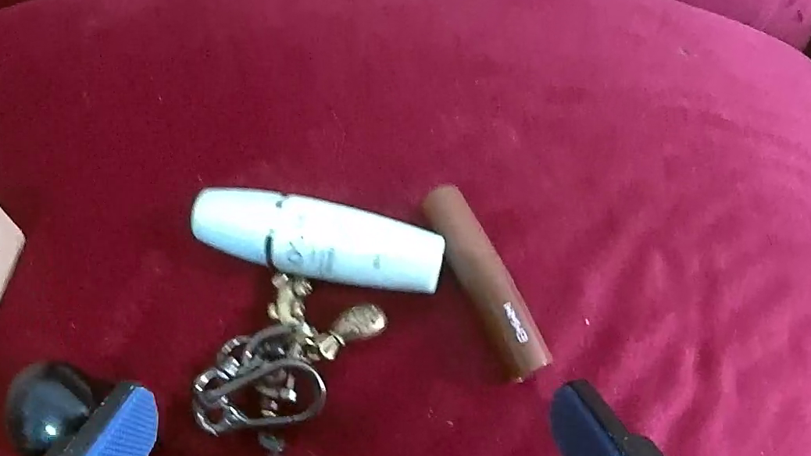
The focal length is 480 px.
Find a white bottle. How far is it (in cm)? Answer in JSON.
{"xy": [311, 237], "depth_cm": 15.6}
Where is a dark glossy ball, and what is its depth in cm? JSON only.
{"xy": [51, 400], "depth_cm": 11.6}
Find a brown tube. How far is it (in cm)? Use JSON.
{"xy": [472, 255], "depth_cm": 16.0}
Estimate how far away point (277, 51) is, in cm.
24.2
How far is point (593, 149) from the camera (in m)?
0.202
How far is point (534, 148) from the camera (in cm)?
20.2
